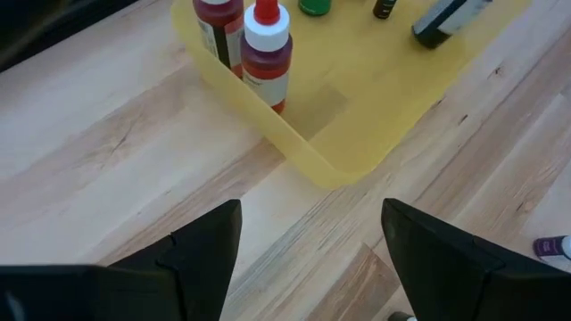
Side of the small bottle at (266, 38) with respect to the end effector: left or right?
Going by the photo, left.
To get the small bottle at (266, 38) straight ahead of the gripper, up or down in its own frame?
Go up.
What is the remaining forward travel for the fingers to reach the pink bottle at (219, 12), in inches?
4.4 inches along the approach axis.
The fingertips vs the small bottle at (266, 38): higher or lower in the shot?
The fingertips are lower in the shot.
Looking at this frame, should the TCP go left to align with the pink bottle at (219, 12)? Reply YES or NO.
YES
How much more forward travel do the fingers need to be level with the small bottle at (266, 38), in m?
0.081 meters more.
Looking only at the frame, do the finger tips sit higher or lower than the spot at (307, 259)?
In the frame, the finger tips appear higher than the spot at (307, 259).
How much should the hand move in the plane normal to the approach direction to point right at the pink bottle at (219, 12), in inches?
It's 2.2 inches to the left and 3.3 inches up in the gripper's frame.
